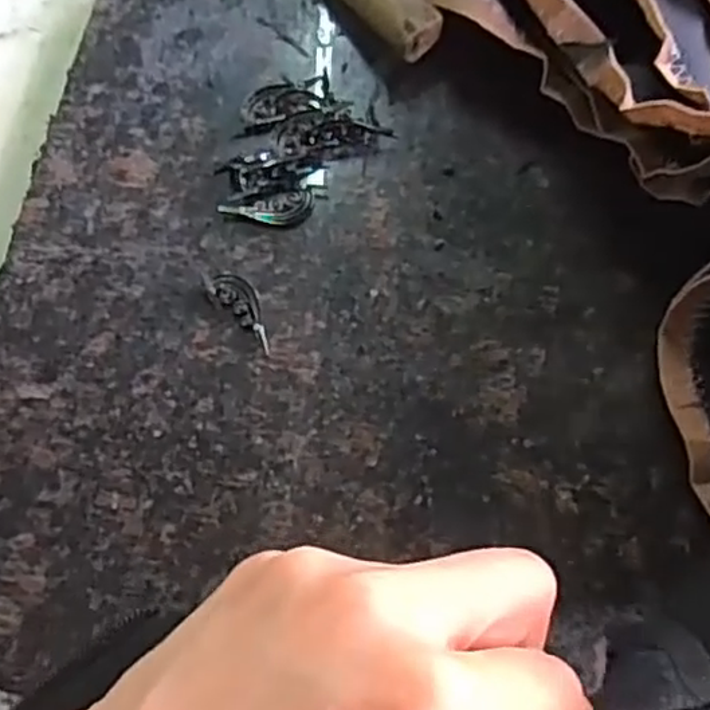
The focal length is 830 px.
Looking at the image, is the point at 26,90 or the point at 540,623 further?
the point at 26,90

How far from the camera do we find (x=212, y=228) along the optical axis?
386 mm

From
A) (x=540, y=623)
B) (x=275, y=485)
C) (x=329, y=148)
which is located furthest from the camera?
(x=329, y=148)

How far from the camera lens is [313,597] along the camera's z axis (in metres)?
0.167

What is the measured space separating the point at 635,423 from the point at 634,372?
0.073ft

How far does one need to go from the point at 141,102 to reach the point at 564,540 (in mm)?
280

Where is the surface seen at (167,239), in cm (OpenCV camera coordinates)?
(-8.8, -5.3, 38.3)

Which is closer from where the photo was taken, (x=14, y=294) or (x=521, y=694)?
(x=521, y=694)

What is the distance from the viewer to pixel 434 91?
409mm

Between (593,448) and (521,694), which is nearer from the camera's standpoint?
(521,694)

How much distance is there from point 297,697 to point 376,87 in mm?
319

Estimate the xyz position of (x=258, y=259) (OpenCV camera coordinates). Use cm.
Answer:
(-4.5, -4.4, 38.2)

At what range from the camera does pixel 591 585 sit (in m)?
0.349

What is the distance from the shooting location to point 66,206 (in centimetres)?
38.6

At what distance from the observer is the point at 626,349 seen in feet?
1.226

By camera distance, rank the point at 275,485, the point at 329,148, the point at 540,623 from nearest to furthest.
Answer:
the point at 540,623 < the point at 275,485 < the point at 329,148

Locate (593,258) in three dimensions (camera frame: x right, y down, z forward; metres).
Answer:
(0.107, -0.043, 0.388)

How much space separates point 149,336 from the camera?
0.370 meters

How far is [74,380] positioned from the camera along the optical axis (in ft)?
1.186

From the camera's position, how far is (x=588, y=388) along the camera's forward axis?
37.0cm

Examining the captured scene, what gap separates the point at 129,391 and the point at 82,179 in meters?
0.107

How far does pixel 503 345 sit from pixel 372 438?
0.072 metres

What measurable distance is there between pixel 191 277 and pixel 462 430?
14.0 centimetres
